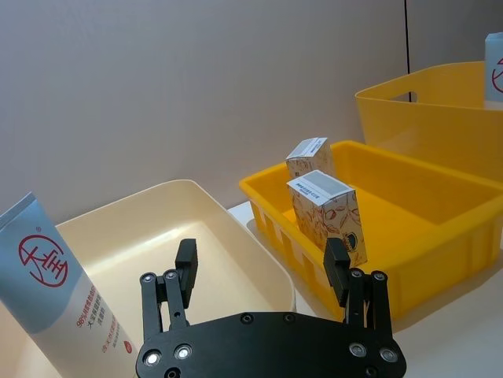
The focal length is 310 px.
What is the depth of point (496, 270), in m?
0.271
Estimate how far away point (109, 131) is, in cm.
41.6
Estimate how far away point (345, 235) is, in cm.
26.7
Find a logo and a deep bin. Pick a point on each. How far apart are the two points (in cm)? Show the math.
Logo: pixel (41, 255), depth ≈ 19.9 cm
Deep bin: pixel (432, 218), depth ≈ 33.8 cm
Difference across the image ≈ 33.6 cm
Depth difference = 33.8 - 19.9 = 13.9 cm
Distance = √(difference across the image² + depth difference²) = √(33.6² + 13.9²) = 36.4 cm
